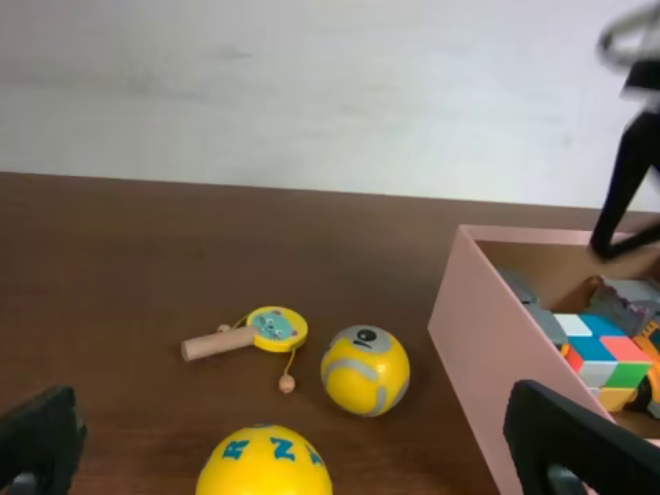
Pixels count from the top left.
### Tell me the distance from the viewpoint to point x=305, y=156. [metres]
0.606 metres

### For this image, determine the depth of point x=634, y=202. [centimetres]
69.5 centimetres

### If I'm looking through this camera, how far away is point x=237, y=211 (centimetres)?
54.5 centimetres

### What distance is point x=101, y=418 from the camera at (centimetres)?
27.2 centimetres

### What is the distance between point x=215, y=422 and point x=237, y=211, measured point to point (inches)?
12.2 inches

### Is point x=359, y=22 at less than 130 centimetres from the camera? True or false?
True

